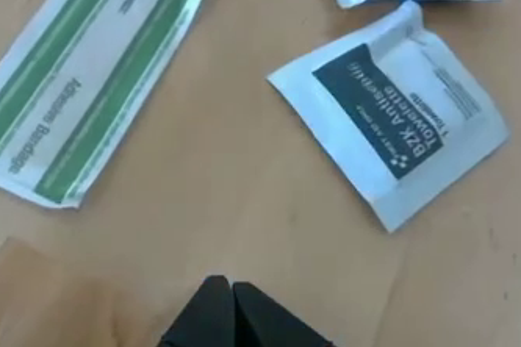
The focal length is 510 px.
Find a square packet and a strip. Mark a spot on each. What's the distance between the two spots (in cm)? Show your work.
Square packet: pixel (398, 107), depth: about 14.1 cm
Strip: pixel (83, 61), depth: about 12.7 cm
Offset across the image: about 8.5 cm
Depth offset = 14.1 - 12.7 = 1.4 cm
Straight-line distance = sqrt(offset across the image^2 + depth offset^2) = sqrt(8.5^2 + 1.4^2) = 8.6 cm
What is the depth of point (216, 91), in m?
0.132
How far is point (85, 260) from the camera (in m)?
0.113
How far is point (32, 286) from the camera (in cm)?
10.9
